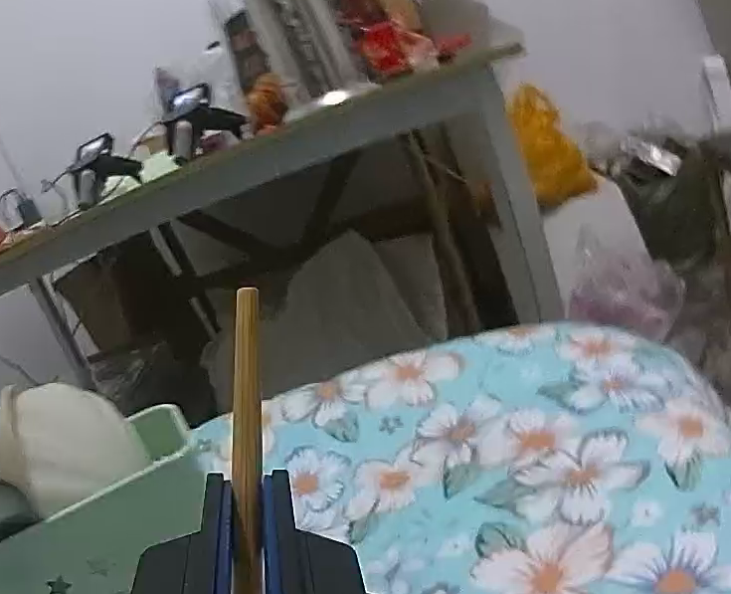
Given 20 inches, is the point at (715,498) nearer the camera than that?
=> Yes
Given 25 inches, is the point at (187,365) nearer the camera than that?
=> No
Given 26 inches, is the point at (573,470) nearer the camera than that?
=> Yes
